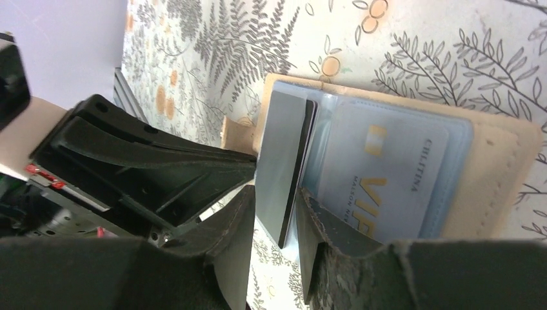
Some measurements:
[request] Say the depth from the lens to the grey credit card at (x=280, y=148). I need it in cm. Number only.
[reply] 17.1
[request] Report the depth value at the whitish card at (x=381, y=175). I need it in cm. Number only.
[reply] 12.0
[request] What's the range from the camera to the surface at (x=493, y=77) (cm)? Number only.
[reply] 10.2
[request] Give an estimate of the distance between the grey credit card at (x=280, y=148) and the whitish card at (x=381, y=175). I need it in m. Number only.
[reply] 0.067
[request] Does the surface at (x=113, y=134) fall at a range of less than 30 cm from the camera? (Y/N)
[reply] Y
